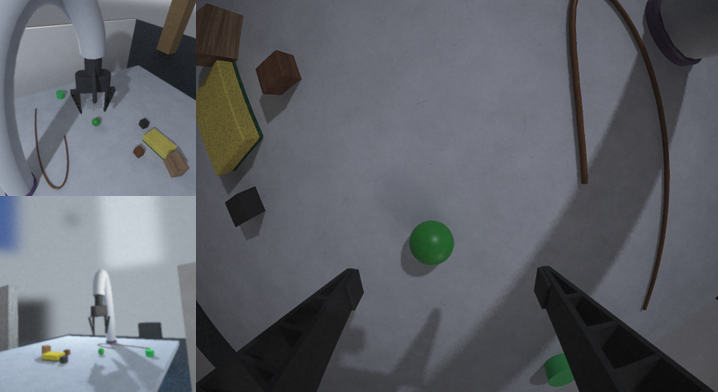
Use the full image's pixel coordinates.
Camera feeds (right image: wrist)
Work out how far the ball at (431, 243) is from the surface at (569, 169).
Estimated: 0.140 m.

the cylinder at (558, 371) or the surface at (554, 59) nearer to camera
The surface at (554, 59) sits closer.

How far would I have to move to get from the surface at (554, 59) to the sponge at (226, 117) in a straight line?
approx 0.330 m

What is the direct line distance between the cylinder at (558, 371) and the cube at (278, 73)?
It comes to 0.468 m.

Is it more than 0.4 m from the camera to the sponge at (226, 117)?
No.

What's the depth of the block at (227, 41) in this frame?
0.157 m, roughly.

Tell me the distance between the camera and the surface at (283, 157).
It's roughly 0.217 m from the lens.

